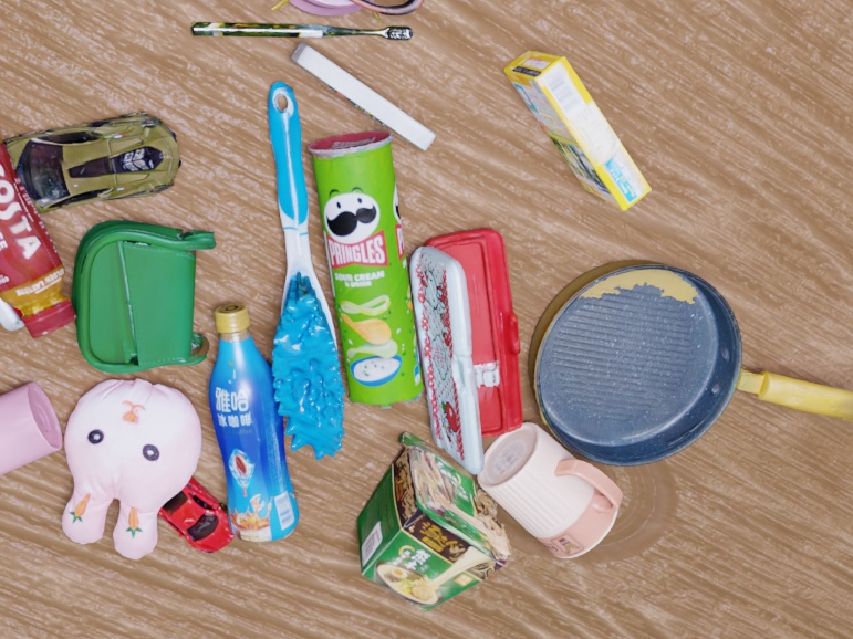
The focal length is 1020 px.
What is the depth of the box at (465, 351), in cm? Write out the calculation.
Opposite edges: (443, 235), (479, 472)
True span across the view ≈ 21.2 cm
Apparent span = √((479 - 443)² + (472 - 235)²) = 240 px
Distance = focal length × true span / apparent span = 1020 × 21.2 / 240 = 90.1 cm
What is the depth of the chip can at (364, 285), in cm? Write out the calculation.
Opposite edges: (348, 133), (383, 406)
True span across the view ≈ 23.9 cm
Apparent span = √((383 - 348)² + (406 - 133)²) = 275 px
Distance = focal length × true span / apparent span = 1020 × 23.9 / 275 = 88.6 cm
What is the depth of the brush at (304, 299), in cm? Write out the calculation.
Opposite edges: (270, 87), (325, 457)
True span across the view ≈ 32.1 cm
Apparent span = √((325 - 270)² + (457 - 87)²) = 374 px
Distance = focal length × true span / apparent span = 1020 × 32.1 / 374 = 87.5 cm
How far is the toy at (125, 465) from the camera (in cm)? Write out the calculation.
Opposite edges: (133, 378), (134, 560)
True span across the view ≈ 16.1 cm
Apparent span = √((134 - 133)² + (560 - 378)²) = 182 px
Distance = focal length × true span / apparent span = 1020 × 16.1 / 182 = 90.2 cm
